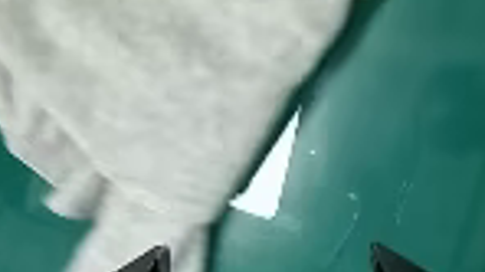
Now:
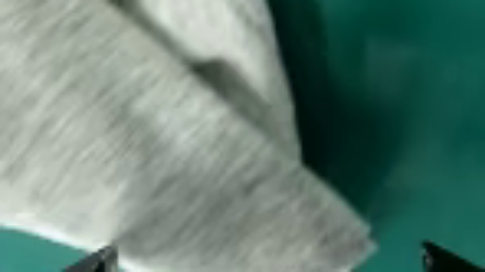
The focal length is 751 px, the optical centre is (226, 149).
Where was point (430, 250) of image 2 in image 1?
on the gripper
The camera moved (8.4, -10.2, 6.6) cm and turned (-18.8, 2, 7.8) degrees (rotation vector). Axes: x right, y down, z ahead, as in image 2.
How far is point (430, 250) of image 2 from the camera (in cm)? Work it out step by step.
In image 1: it moves with the camera, so can't triangulate
Depth: about 16.1 cm
